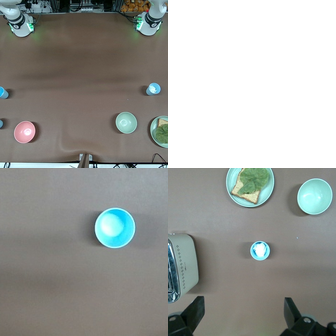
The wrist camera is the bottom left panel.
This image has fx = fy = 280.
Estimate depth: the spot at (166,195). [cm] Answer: Around 59.7 cm.
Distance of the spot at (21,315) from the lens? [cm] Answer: Around 66.1 cm.
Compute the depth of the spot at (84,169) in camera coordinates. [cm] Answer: Around 59.2 cm.
